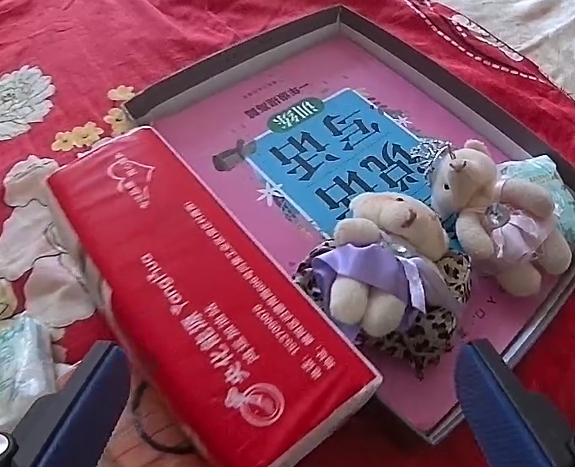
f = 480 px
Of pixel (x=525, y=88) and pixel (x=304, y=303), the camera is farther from pixel (x=525, y=88).
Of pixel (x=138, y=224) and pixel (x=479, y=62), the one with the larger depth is pixel (x=479, y=62).
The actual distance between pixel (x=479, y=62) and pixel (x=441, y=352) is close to 29.8 centimetres.
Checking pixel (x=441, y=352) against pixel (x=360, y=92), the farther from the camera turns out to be pixel (x=360, y=92).
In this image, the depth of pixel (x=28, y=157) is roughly 33.2 centimetres.
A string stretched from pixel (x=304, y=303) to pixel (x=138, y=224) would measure 8.3 centimetres.
